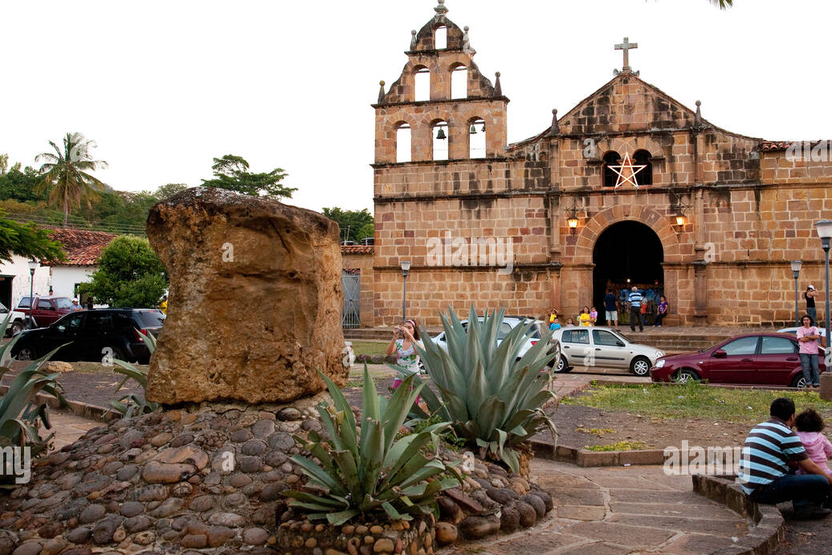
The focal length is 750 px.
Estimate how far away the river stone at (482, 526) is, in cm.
482.0
